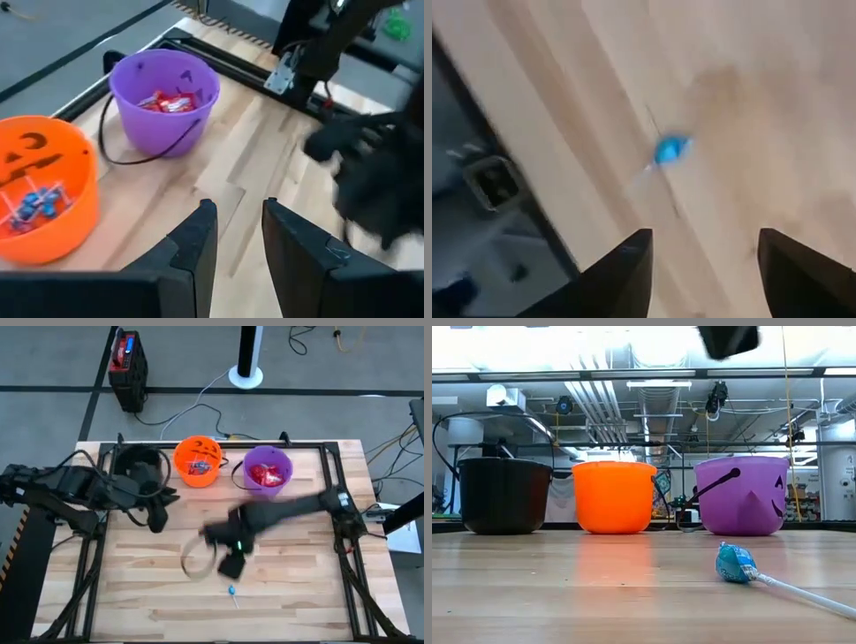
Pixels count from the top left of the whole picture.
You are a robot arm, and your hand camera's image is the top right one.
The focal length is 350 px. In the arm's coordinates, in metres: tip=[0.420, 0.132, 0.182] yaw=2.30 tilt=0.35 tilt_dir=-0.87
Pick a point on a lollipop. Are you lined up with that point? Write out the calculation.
Lollipop: pixel (669, 150)
Going straight down, the gripper lands at: (775, 138)
Gap right in the picture ≈ -0.083 m
Gap up in the picture ≈ -0.015 m
Picture right, in the arm's axes = (cos(yaw), sin(yaw)) = (cos(2.30), sin(2.30)) = (-0.666, 0.746)
Picture up, in the arm's axes = (-sin(yaw), cos(yaw)) = (-0.746, -0.666)
Move = gap right · picture right + gap up · picture up = -0.083 · (-0.666, 0.746) + (-0.015) · (-0.746, -0.666) = (0.066, -0.052) m
Target = tip + move = (0.420, 0.132) + (0.066, -0.052) = (0.486, 0.080) m
Distance to move = √(0.066² + (-0.052)²) = 0.084 m
Lined up (within 0.02 m)? 0.084 ≥ 0.02, so no
